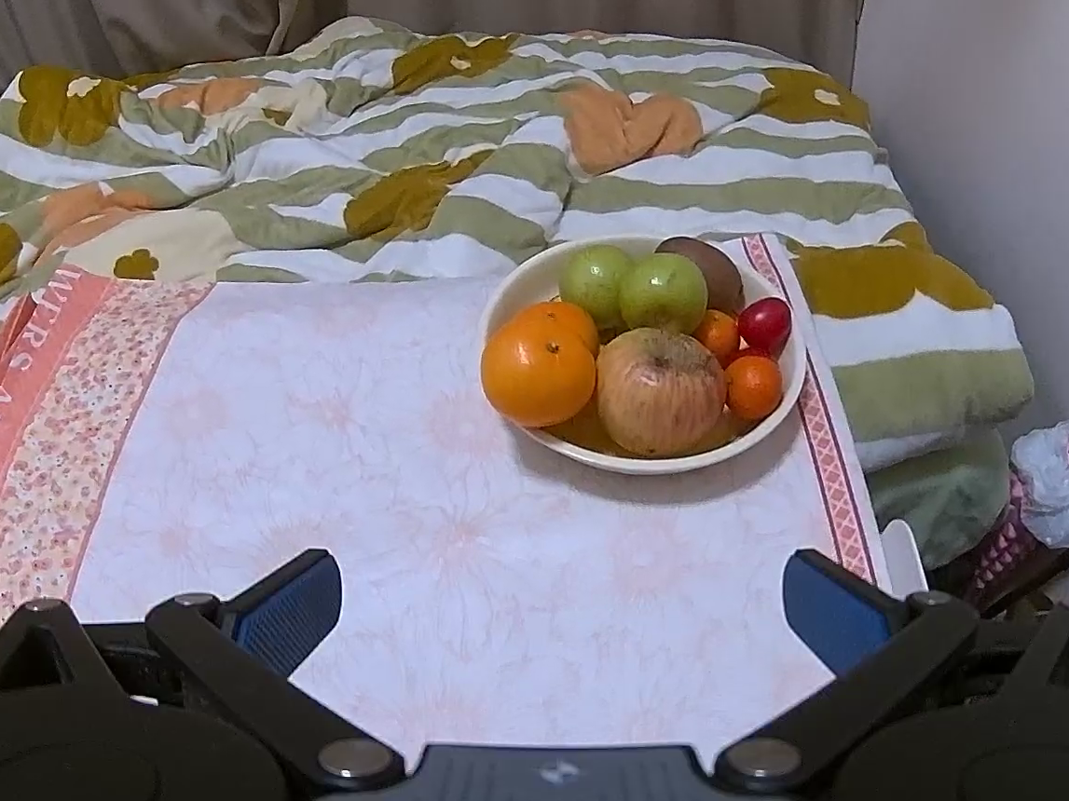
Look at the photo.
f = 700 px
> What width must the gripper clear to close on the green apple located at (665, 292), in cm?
Roughly 5.3 centimeters
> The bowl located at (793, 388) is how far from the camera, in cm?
Roughly 38.6 centimeters
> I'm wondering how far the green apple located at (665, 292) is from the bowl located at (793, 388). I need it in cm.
Roughly 9.2 centimeters
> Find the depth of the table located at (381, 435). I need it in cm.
Roughly 41.6 centimeters
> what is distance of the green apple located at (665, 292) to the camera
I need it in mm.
Roughly 389 millimeters
